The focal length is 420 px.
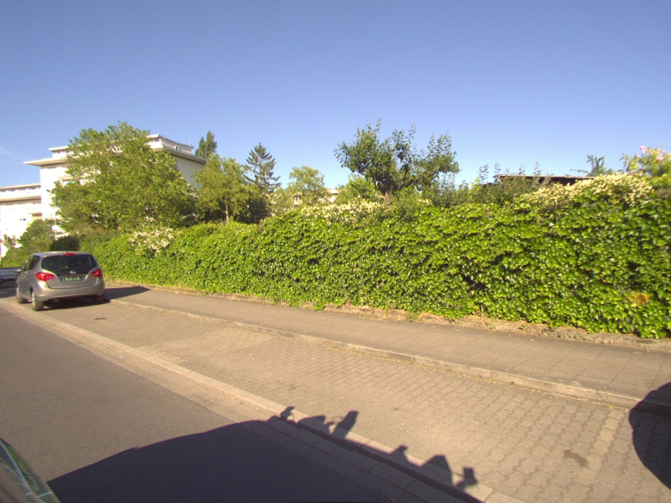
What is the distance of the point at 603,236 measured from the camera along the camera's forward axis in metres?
5.41

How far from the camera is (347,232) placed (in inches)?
328

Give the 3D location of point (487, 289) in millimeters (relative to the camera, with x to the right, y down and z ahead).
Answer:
(2485, 597, 6767)

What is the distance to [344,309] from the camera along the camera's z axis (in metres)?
8.57

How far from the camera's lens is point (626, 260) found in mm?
5242

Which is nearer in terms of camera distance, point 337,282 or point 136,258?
point 337,282

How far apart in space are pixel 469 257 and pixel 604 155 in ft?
81.5

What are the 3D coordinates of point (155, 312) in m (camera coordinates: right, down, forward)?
(-4.29, 1.42, 10.06)

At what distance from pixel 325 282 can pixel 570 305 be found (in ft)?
16.0

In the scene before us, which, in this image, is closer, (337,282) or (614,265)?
(614,265)

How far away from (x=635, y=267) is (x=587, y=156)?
26.4 m

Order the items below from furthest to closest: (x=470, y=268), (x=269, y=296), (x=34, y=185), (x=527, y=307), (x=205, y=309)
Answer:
(x=34, y=185) → (x=269, y=296) → (x=205, y=309) → (x=470, y=268) → (x=527, y=307)

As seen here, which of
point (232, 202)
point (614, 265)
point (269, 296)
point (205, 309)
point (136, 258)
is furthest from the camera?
point (232, 202)

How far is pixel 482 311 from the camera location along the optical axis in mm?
6834

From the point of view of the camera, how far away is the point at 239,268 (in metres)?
11.6

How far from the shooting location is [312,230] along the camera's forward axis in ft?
29.6

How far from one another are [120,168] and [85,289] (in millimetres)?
37554

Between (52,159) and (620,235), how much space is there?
91479 mm

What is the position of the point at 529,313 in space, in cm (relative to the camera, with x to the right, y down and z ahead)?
(291, 90, 624)

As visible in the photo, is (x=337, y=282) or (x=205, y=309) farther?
(x=205, y=309)

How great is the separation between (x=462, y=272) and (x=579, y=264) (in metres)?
1.77

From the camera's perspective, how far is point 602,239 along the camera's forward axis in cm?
539

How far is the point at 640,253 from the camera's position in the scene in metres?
5.06
